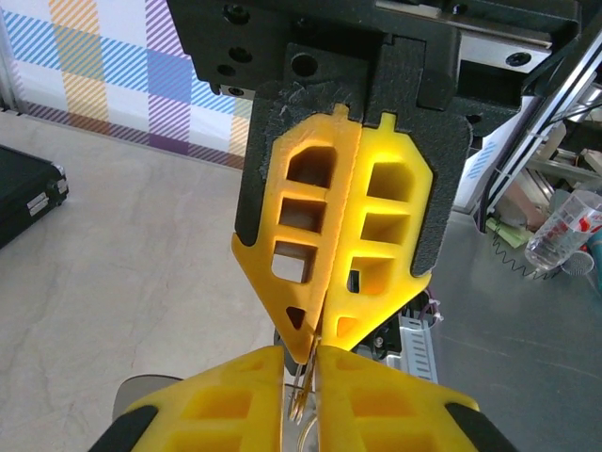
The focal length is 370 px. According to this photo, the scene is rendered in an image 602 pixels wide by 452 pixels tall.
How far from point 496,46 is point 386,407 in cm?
9.2

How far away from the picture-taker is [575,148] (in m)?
1.208

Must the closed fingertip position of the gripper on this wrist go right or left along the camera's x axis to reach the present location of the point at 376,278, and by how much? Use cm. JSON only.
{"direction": "right", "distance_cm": 2.0}

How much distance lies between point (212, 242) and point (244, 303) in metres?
0.125

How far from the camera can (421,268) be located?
0.299 feet

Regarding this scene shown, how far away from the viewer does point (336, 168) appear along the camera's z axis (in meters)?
0.085

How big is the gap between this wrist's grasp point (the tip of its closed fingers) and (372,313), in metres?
0.023

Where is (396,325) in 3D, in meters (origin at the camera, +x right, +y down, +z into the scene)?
(0.146, 0.142, 0.535)

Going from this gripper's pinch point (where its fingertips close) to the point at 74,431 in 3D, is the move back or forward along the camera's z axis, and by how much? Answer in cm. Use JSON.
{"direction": "forward", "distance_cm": 26.6}

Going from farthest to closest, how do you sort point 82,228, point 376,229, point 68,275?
point 82,228 → point 68,275 → point 376,229

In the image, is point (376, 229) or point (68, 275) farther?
point (68, 275)

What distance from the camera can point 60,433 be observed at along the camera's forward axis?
1.165 ft

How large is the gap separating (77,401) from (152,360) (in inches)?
3.21

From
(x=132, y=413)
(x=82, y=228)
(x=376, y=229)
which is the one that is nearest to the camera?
(x=132, y=413)

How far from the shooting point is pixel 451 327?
56.6 centimetres

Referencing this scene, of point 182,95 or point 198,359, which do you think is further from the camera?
point 182,95

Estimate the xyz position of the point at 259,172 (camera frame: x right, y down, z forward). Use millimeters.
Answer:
(-8, -13, 86)

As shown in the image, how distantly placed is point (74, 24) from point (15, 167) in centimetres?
33.5

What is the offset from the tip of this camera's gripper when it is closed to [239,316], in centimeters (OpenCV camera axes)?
(-7.6, 8.5, 40.5)

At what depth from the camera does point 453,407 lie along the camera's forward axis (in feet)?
0.205

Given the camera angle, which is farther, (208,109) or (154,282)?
(208,109)

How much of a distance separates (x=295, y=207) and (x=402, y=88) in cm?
3.7

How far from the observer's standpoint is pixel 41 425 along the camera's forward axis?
0.357 meters

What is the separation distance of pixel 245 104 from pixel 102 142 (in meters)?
0.291

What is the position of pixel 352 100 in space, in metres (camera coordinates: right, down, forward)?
(0.013, -0.029, 0.085)

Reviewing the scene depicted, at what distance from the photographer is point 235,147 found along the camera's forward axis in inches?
31.65

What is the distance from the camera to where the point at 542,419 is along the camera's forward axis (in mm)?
482
